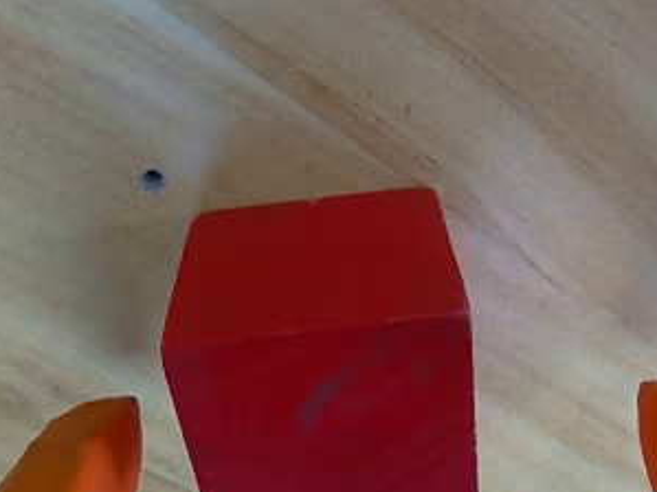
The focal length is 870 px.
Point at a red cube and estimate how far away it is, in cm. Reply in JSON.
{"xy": [324, 370], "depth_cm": 11.0}
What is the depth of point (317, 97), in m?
0.133
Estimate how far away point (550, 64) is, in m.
0.131
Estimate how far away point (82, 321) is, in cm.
15.4
